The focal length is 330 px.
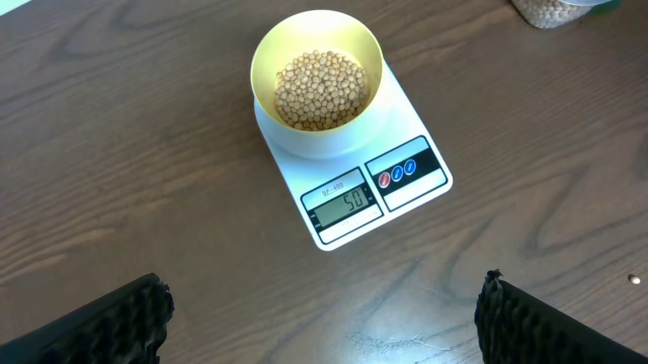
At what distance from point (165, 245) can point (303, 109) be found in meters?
0.208

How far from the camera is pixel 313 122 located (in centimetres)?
31.3

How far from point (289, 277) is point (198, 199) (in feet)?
0.429

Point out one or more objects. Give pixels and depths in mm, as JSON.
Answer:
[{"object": "scale", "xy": [425, 182], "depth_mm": 327}]

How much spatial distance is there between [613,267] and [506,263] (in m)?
0.098

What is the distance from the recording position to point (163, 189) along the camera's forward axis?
366 millimetres

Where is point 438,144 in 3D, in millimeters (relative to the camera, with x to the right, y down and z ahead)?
(120, -41, 350)

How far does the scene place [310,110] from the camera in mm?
313

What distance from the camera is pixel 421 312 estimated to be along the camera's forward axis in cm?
31.8

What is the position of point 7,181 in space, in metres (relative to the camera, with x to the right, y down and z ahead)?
(-0.377, -0.001, 0.385)

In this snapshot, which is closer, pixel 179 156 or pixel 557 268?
pixel 557 268

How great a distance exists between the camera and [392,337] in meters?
0.316

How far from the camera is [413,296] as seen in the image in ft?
1.055

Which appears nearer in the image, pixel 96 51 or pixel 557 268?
pixel 557 268

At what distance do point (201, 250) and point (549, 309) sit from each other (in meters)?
0.333

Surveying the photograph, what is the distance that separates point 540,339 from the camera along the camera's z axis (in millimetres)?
72

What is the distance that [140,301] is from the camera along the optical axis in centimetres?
8.4

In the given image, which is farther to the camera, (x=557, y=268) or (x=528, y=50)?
(x=528, y=50)
